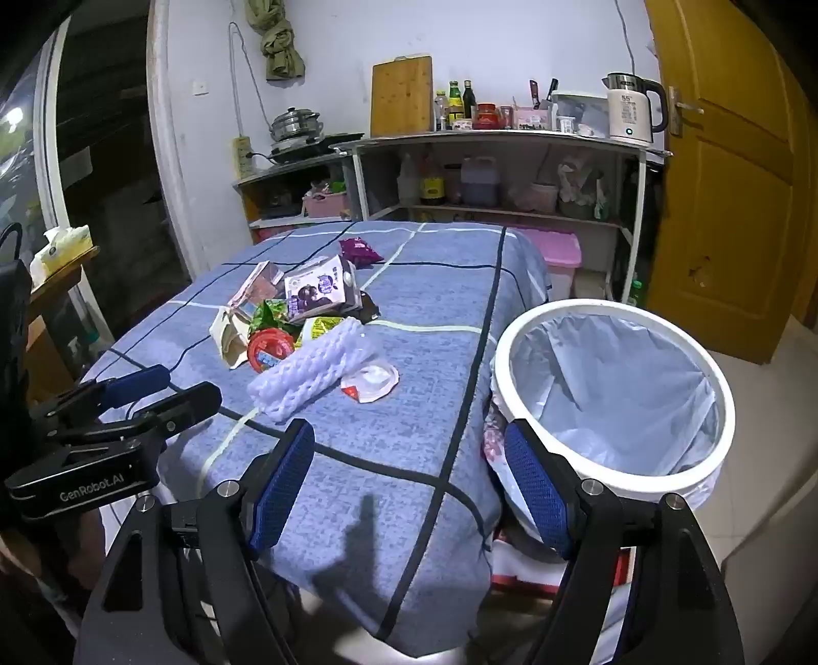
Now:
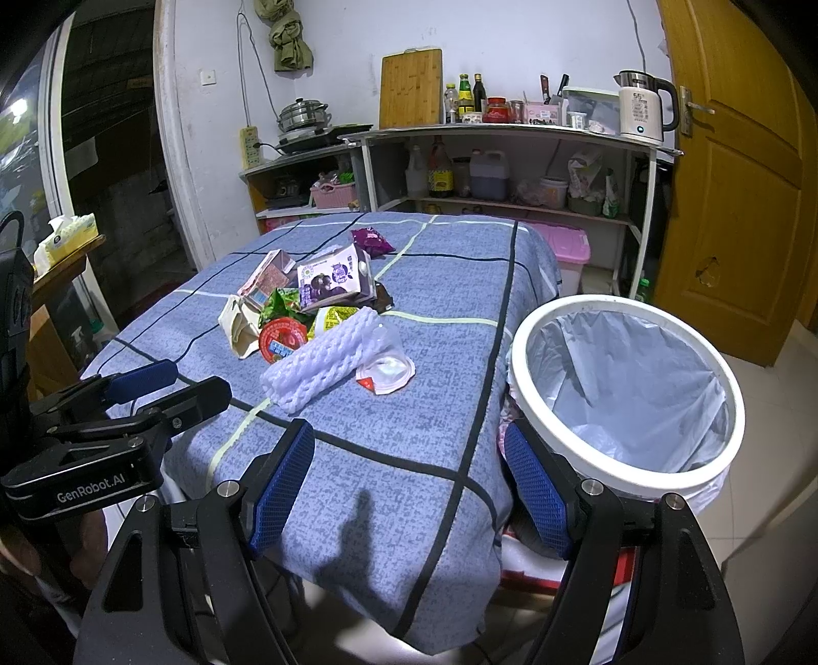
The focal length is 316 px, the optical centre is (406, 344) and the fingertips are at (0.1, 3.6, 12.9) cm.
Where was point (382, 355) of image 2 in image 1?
[366, 364]
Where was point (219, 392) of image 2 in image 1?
[210, 398]
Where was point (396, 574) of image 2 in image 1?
[377, 577]
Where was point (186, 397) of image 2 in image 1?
[179, 402]
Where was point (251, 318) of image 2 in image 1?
[241, 329]
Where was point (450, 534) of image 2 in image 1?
[431, 539]
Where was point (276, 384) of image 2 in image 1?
[263, 394]
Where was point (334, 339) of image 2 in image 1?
[318, 349]
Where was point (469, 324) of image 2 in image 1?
[453, 331]
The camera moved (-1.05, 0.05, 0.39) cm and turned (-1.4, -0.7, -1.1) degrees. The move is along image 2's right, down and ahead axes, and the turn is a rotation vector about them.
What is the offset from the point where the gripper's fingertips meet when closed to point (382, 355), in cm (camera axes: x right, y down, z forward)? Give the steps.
Same point in image 1: (366, 364)
Lens distortion: small
Corrected for the turn = (366, 364) rotated by (1.4, 0.7, 1.1) degrees = (370, 356)
Shift in x = 370 - 382 = -12 px
Pixels from centre = 370 - 406 = -36 px
Depth = (focal length * move right - pixels from centre * move ahead) / shift = (316 * (-1.05) - (-36) * 0.39) / (-12) = (-331.8 - (-14.04)) / (-12) = -317.76 / (-12) = 26.5 cm
Right of the camera = (x - centre x) * depth / focal length = (382 - 406) * 26.5 / 316 = -2.0 cm
Down from the camera = (y - centre y) * depth / focal length = (355 - 344) * 26.5 / 316 = 0.9 cm
Offset = (right, down, depth) - fingertips = (-2.0, 0.9, 26.5) - (0.1, 3.6, 12.9) = (-2.1, -2.7, 13.6) cm
Is that point where the fingertips would close? no
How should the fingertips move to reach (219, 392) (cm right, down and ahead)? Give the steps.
Same point in image 1: (210, 398)
Lens distortion: too large to triangulate
Depth ~ 13.9 cm
Right of the camera ~ -9.6 cm
Down from the camera ~ 2.4 cm
Offset = (right, down, depth) - fingertips = (-9.6, 2.4, 13.9) - (0.1, 3.6, 12.9) = (-9.7, -1.2, 1.0) cm
Is that point where the fingertips would close? no
